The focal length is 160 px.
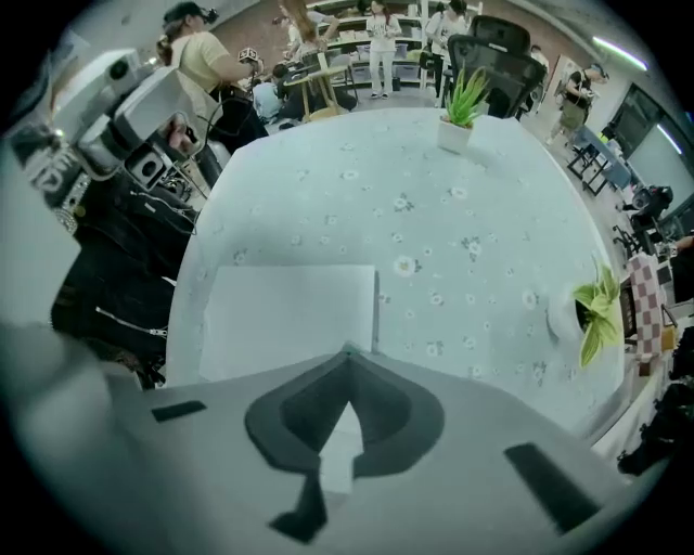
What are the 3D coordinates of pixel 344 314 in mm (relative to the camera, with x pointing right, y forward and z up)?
(-4, 147, -41)

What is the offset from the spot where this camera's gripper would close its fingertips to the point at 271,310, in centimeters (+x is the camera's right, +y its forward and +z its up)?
(-7.4, 5.4, 1.1)

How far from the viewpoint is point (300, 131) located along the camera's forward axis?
0.29 metres

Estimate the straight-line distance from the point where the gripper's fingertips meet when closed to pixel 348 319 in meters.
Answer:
0.04

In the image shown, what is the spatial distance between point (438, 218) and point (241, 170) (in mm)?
372

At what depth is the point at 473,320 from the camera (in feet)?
0.41

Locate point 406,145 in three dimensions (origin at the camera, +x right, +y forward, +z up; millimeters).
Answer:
(91, 214, 199)

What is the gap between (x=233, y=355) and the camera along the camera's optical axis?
0.495 ft

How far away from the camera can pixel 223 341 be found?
6.21 inches

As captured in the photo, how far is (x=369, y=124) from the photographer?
0.25 metres

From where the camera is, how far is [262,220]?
20.5cm

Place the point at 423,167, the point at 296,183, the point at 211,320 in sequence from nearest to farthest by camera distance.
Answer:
the point at 211,320, the point at 423,167, the point at 296,183

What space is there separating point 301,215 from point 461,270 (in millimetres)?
191

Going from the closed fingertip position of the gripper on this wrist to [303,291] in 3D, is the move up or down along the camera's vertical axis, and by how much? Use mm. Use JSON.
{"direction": "up", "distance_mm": 33}

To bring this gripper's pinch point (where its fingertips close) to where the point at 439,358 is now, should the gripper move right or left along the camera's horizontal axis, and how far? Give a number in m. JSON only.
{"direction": "right", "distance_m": 0.086}

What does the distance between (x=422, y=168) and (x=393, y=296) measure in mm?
182

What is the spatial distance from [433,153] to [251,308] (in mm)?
328

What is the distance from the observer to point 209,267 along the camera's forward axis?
19.8 cm

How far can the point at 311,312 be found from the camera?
0.15 metres

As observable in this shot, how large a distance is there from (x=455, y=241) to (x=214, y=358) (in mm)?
311

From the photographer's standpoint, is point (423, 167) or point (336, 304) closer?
point (336, 304)

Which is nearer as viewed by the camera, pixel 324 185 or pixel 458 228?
pixel 458 228

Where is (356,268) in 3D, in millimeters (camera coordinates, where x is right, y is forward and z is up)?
(8, 160, 3)

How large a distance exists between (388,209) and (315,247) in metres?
0.09

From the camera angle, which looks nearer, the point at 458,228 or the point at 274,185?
the point at 458,228

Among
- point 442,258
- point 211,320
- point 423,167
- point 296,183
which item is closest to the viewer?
point 442,258

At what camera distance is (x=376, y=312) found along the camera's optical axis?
0.14 m
